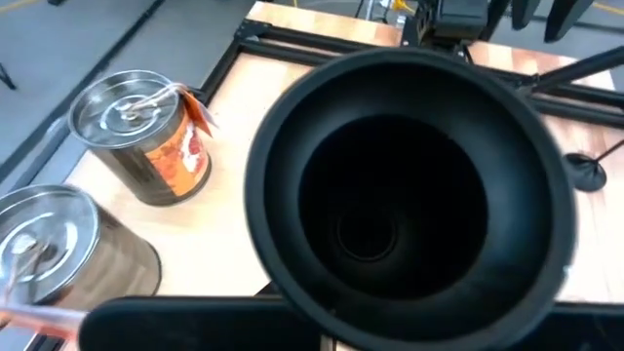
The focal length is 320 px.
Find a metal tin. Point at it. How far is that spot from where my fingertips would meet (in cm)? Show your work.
Where the fingertips would meet: pixel (344, 234), depth ≈ 11.0 cm
Metal tin: pixel (146, 142), depth ≈ 22.0 cm
Forward = object depth - fingertip depth = 22.0 - 11.0 = 11.0 cm
Right of the fingertips ≈ -12.8 cm
Down from the fingertips ≈ -4.5 cm
Distance = sqrt(forward^2 + right^2 + down^2) = sqrt(11.0^2 + (-12.8)^2 + (-4.5)^2) = 17.5 cm
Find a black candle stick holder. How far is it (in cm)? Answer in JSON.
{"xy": [586, 171], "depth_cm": 48.6}
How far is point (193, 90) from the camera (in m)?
0.536
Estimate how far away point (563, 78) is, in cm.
49.6
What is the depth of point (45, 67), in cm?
191.0
